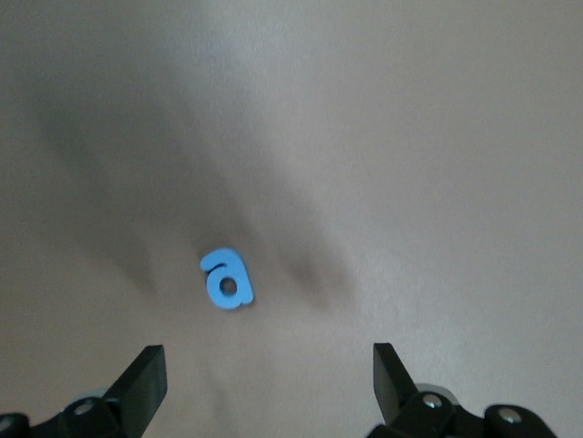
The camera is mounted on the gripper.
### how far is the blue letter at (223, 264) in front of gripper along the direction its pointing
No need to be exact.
37 mm

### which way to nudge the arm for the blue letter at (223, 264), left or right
Left

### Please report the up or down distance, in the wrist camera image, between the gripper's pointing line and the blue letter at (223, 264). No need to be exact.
31 mm up

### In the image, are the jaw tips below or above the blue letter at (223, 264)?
Below

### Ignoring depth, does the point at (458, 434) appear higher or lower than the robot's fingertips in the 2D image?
Lower

